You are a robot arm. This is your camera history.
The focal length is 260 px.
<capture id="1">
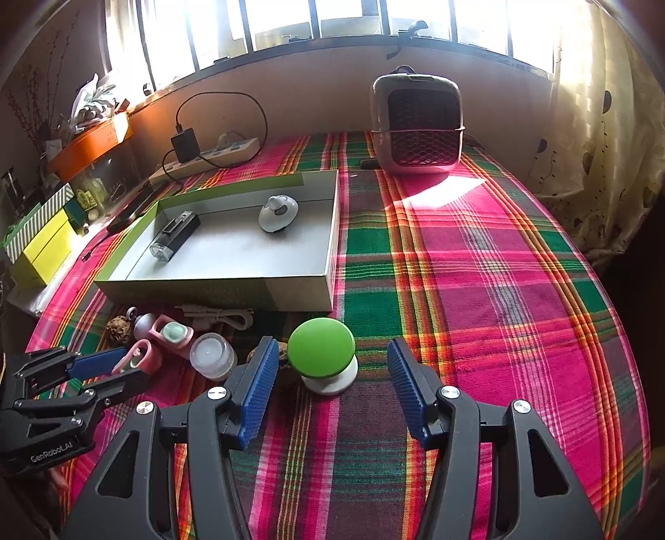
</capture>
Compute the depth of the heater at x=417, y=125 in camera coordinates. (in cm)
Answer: 24.4
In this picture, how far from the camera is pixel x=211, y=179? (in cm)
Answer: 37.6
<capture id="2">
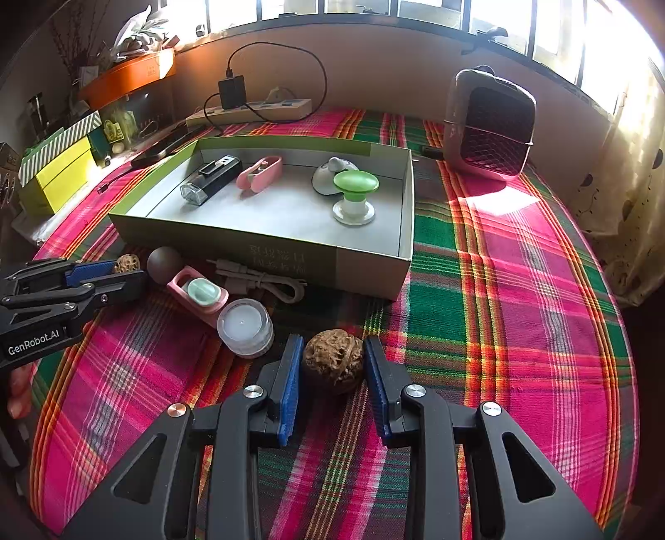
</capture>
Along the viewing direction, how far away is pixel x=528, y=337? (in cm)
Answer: 12.8
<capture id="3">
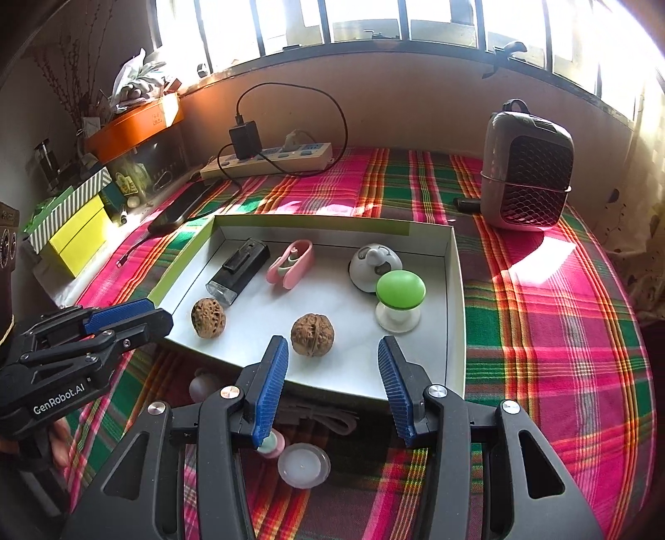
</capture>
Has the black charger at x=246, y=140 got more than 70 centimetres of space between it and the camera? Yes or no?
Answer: no
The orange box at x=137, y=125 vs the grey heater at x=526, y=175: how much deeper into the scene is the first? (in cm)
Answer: 15.0
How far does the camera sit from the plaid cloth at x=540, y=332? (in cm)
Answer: 15.3
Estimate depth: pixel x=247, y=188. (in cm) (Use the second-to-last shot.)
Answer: 22.1
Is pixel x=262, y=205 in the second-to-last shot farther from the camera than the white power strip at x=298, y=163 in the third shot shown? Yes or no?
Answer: no
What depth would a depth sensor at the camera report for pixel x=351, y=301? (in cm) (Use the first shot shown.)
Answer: 17.4
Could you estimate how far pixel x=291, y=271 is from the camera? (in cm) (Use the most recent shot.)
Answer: 20.7
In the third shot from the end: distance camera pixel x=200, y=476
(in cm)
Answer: 4.0
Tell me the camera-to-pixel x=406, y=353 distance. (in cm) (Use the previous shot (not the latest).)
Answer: 12.7
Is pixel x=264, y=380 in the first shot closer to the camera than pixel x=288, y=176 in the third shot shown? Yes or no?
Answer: yes
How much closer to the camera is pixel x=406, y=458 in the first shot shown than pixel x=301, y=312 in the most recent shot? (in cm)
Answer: 9.5
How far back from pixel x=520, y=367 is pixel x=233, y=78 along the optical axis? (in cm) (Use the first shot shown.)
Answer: 27.1
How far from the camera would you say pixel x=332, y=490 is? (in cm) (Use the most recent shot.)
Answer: 10.9
